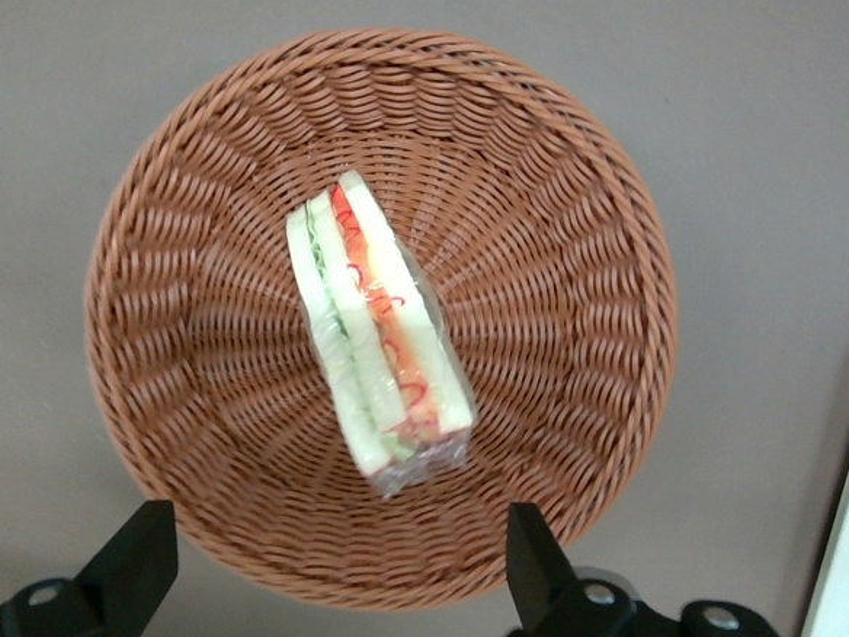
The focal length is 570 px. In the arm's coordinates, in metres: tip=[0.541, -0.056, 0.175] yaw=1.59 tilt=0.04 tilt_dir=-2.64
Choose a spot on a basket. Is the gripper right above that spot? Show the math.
Basket: pixel (521, 207)
Spot straight below the gripper: (356, 456)
Offset right in the image ≈ 0.085 m
Offset up in the image ≈ 0.097 m
Image right, in the arm's axes = (cos(yaw), sin(yaw)) = (cos(1.59), sin(1.59)) = (-0.019, 1.000)
Image up, in the arm's axes = (-sin(yaw), cos(yaw)) = (-1.000, -0.019)
Move = offset right × image right + offset up × image up = 0.085 × (-0.019, 1.000) + 0.097 × (-1.000, -0.019) = (-0.099, 0.083) m
New position = tip + move = (0.541, -0.056) + (-0.099, 0.083) = (0.442, 0.027) m
Distance to move = √((-0.099)² + 0.083²) = 0.129 m
Lined up (within 0.02 m)? 0.129 ≥ 0.02, so no
